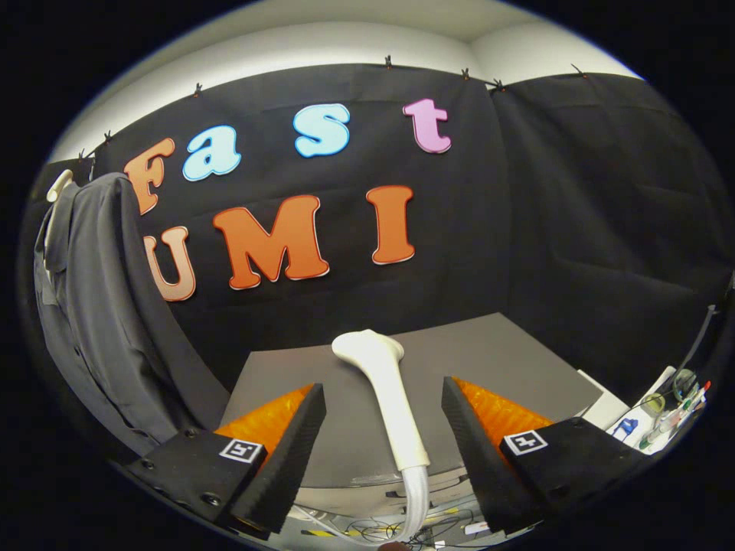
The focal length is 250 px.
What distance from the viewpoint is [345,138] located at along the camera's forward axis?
0.824m

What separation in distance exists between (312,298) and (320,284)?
7.3cm

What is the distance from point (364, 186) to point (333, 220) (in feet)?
0.620

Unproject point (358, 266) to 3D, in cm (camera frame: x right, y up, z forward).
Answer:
(-3.5, 4.0, 97.8)

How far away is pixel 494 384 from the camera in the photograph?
12.10 inches

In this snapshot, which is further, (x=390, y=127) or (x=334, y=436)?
(x=390, y=127)

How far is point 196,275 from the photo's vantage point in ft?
2.637

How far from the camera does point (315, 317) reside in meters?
0.975

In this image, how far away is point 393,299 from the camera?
1058 millimetres

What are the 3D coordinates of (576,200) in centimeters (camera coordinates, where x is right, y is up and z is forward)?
(89.6, 38.8, 75.3)

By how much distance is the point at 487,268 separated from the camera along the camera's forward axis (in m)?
1.142

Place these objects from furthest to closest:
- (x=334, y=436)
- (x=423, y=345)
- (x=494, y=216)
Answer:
(x=494, y=216) → (x=423, y=345) → (x=334, y=436)

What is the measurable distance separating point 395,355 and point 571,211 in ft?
3.487

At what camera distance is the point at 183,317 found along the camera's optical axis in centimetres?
82.6

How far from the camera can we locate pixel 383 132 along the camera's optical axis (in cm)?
85.1

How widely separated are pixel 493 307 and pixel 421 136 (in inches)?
41.02

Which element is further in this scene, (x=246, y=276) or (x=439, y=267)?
(x=439, y=267)

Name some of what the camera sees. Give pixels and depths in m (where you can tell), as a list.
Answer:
- white garment steamer (390,398): 0.271 m
- pale hanger (59,186)
- black cloth wall (573,229): 0.807 m
- pale ribbed hose (415,497)
- table (497,360): 0.364 m
- dark grey garment (95,306)
